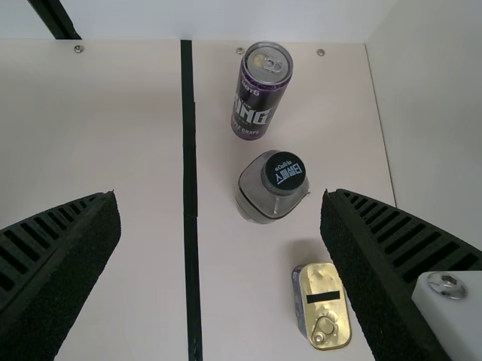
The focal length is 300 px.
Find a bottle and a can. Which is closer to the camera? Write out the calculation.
Bottle: pixel (273, 182), depth ≈ 26.9 cm
Can: pixel (266, 63), depth ≈ 31.5 cm
Depths: 26.9 < 31.5
Answer: bottle
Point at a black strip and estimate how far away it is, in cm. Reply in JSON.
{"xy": [49, 13], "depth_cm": 41.7}
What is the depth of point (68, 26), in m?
0.441
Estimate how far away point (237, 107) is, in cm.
38.3
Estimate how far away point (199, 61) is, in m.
0.479
